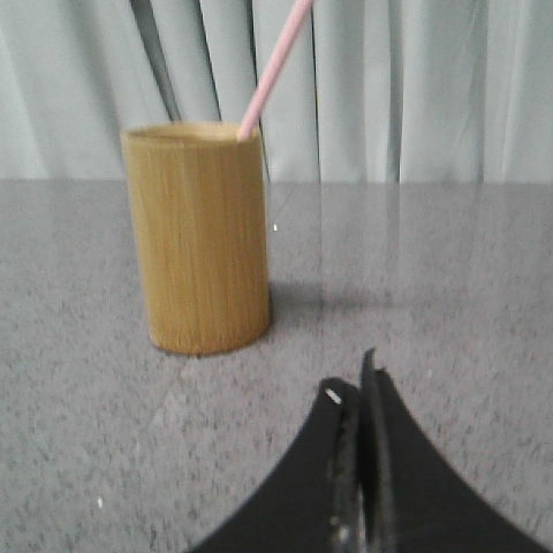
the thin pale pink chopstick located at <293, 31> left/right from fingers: 0.034 meters to the left
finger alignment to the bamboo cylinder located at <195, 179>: 0.089 meters to the left / 0.003 meters up
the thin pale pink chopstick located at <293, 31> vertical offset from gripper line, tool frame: 0.080 meters up
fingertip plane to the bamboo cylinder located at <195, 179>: 0.215 meters
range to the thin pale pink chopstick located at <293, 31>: 0.312 meters
